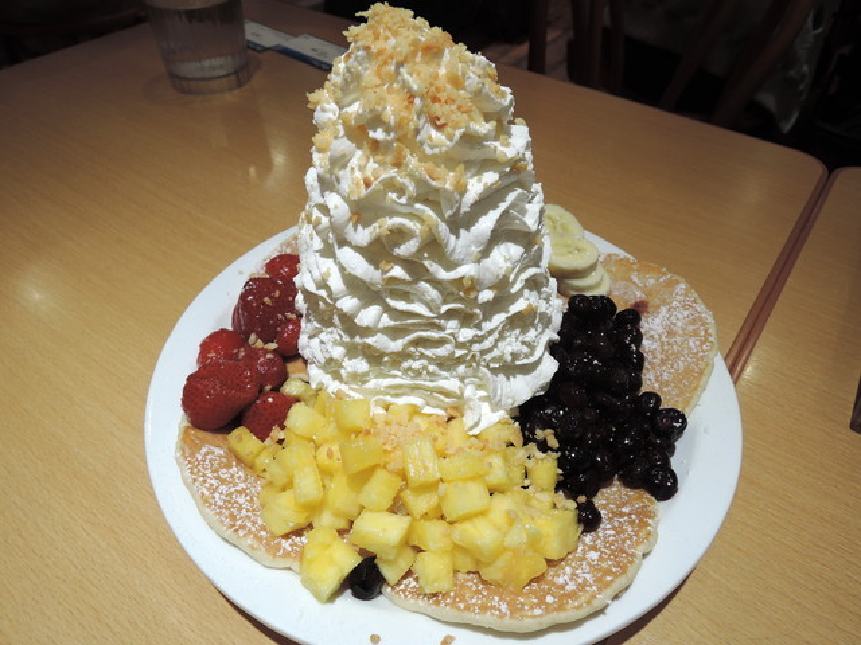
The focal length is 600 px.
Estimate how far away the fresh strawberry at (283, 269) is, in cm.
29.8
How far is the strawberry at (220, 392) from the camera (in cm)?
23.9
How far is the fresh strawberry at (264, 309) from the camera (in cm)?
27.1
